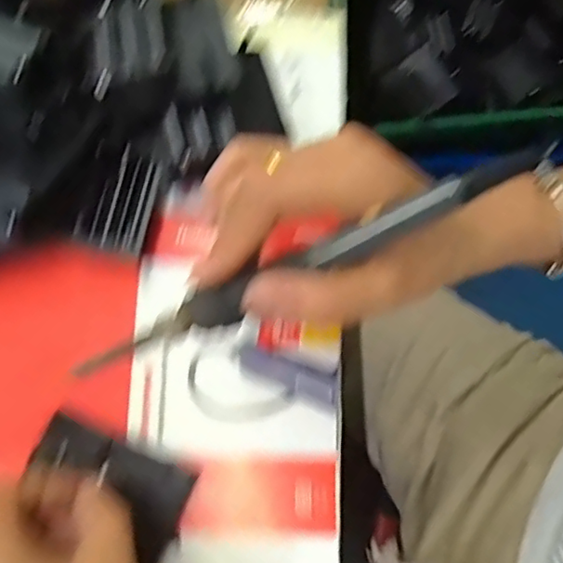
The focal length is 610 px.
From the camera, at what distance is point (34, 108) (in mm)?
295

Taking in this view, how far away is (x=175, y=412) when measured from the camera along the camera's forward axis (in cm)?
31.3

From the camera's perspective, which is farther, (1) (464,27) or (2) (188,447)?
(1) (464,27)

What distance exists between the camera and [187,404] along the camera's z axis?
31.4cm

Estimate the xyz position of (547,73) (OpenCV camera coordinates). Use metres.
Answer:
(0.371, -0.290, 0.853)

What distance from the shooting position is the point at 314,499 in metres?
0.302

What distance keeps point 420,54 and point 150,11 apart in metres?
0.580

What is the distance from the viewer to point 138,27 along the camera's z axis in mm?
319

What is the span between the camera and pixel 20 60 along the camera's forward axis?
28.5 cm

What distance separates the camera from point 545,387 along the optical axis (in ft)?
1.514

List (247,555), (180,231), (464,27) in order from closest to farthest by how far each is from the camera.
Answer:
(247,555) < (180,231) < (464,27)

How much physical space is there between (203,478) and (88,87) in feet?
0.673

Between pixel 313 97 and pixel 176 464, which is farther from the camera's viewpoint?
pixel 313 97

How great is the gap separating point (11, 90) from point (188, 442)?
191 millimetres

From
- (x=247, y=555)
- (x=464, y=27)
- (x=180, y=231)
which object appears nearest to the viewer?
(x=247, y=555)

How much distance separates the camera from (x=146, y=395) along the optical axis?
1.031 ft

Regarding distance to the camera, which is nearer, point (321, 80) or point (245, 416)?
point (245, 416)

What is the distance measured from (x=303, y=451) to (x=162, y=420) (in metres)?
0.073

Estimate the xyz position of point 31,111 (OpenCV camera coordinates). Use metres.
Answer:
(-0.121, -0.082, 0.295)

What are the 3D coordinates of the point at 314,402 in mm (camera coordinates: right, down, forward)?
(17, 62, 312)

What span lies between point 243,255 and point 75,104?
14.1 centimetres

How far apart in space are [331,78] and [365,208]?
0.150m

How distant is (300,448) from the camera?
0.307 meters
